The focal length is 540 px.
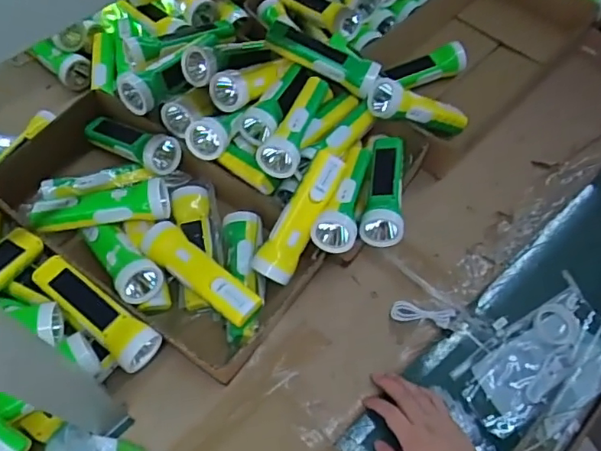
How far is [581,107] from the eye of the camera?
96.8 cm

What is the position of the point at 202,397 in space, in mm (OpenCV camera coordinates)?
(-120, 210, 664)

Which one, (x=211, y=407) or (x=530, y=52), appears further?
(x=530, y=52)

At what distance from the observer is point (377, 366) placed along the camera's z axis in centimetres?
71.8

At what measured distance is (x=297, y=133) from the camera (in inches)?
27.94

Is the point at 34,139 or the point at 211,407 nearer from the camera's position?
the point at 211,407

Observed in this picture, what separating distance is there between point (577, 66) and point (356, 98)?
454 millimetres

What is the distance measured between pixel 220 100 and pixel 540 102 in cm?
57.9

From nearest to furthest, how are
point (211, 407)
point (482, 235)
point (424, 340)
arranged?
point (211, 407) → point (424, 340) → point (482, 235)

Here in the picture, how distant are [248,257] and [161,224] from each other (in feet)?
0.392

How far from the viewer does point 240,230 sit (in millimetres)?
731

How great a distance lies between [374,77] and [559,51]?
1.384 feet

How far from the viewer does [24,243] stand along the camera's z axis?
0.683 metres

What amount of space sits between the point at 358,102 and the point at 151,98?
30.6 cm

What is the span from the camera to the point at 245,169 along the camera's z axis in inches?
28.81

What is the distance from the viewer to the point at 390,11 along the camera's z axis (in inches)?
38.48

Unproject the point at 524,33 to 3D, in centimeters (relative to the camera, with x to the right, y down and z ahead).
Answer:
(42.1, -36.2, 102.1)

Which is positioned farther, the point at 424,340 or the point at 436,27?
the point at 436,27

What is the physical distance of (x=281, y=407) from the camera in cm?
68.0

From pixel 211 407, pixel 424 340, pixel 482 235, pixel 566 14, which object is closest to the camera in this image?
pixel 211 407

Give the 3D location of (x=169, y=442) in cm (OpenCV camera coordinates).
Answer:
(-15.6, 25.9, 64.6)

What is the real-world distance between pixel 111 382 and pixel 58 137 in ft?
1.238

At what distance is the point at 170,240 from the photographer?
0.681 m
